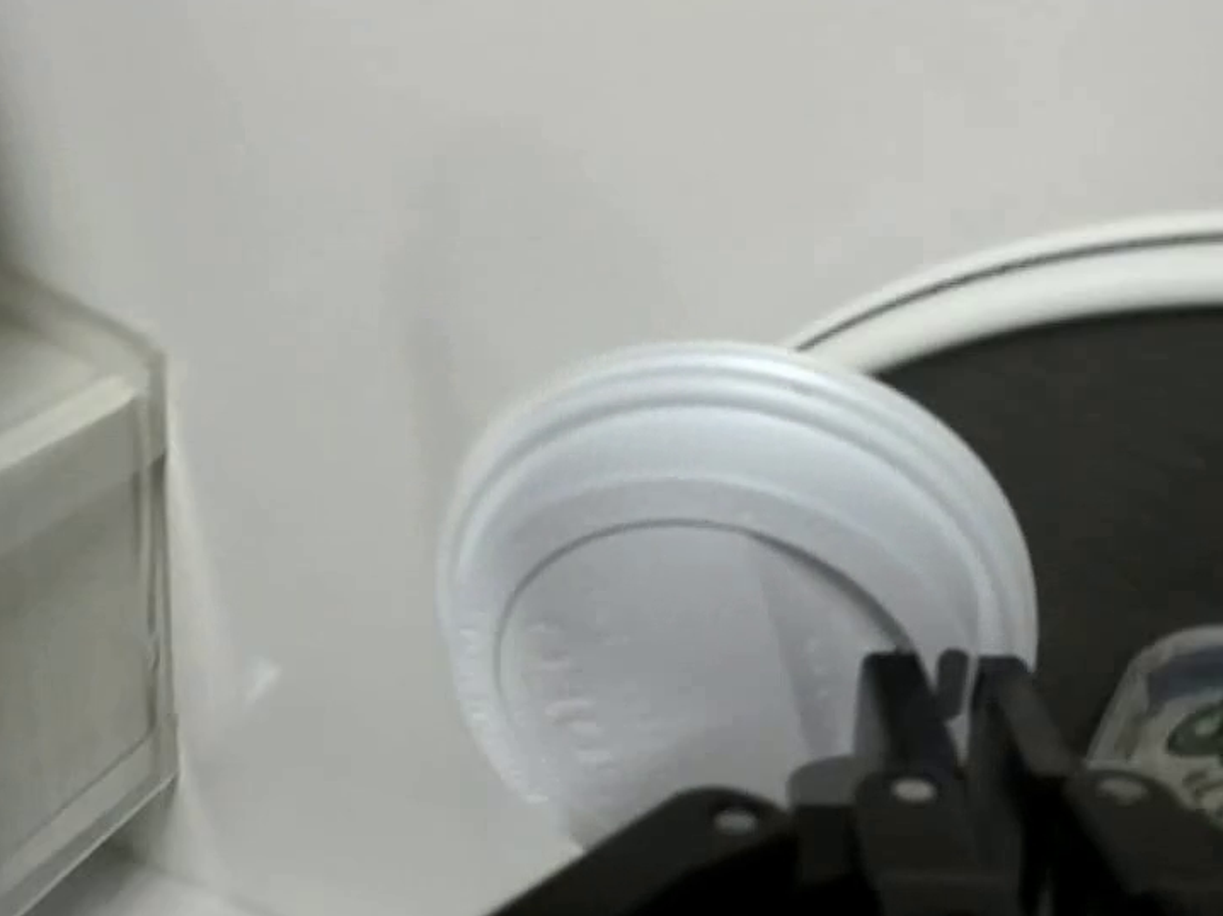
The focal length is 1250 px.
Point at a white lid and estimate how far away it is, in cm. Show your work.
Location: (731, 525)
Edge pixels: (463, 703), (952, 432)
Apparent size = sqrt((952 - 463)^2 + (703 - 432)^2) = 559 px
Physical size ≈ 8.4 cm
Depth = focal length * physical size / apparent size = 1250 * 8.4 / 559 = 18.8 cm
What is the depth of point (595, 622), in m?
0.182
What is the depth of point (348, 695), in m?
0.524
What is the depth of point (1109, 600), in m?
0.337
